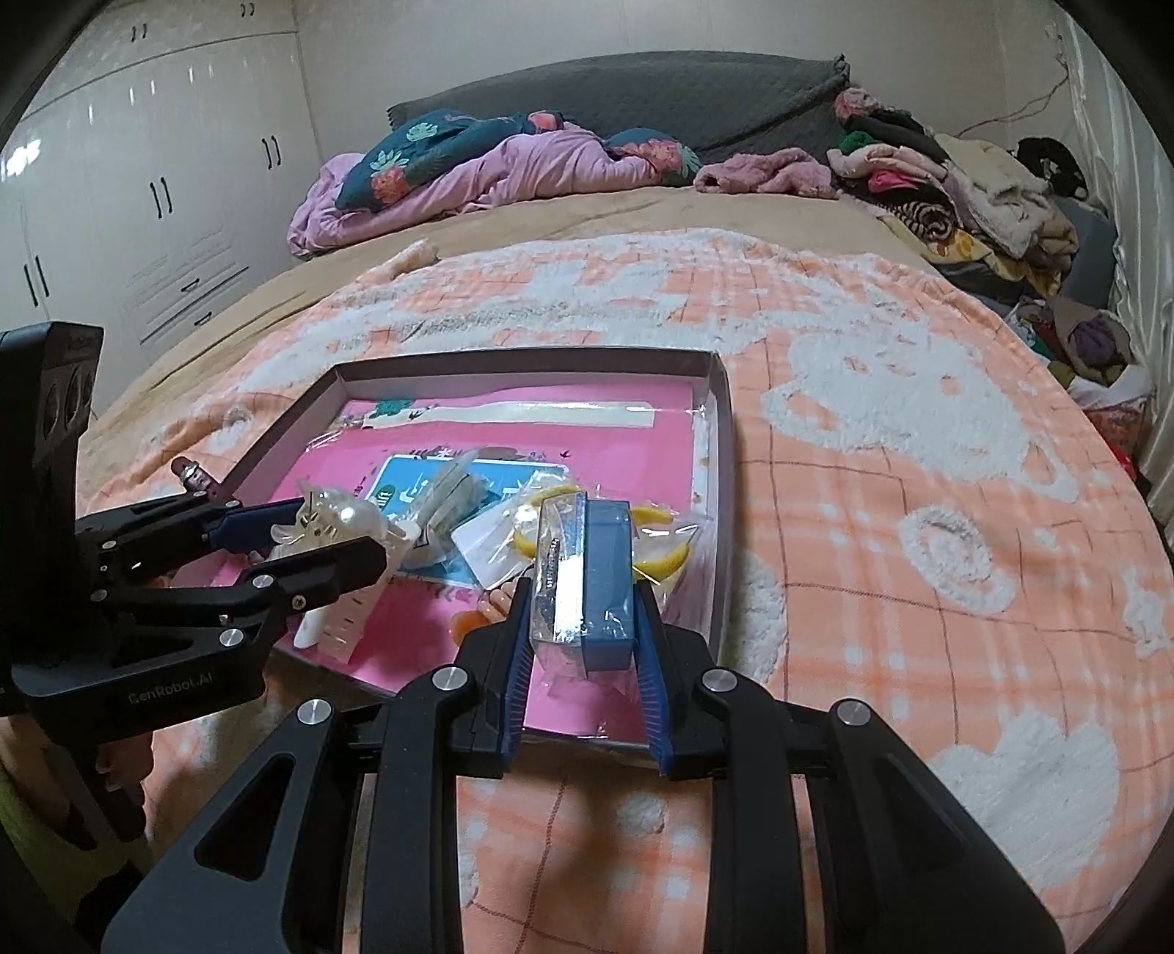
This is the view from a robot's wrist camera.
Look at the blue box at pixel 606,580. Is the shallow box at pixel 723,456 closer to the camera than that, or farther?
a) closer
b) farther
b
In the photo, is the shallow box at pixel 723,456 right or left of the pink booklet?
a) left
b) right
b
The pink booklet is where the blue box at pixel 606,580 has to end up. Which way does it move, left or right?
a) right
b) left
b
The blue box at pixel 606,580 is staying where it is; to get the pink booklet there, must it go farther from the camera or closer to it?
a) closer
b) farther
a
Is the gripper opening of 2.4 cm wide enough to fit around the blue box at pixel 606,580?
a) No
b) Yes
b
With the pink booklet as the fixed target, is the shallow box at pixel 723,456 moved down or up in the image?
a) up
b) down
b
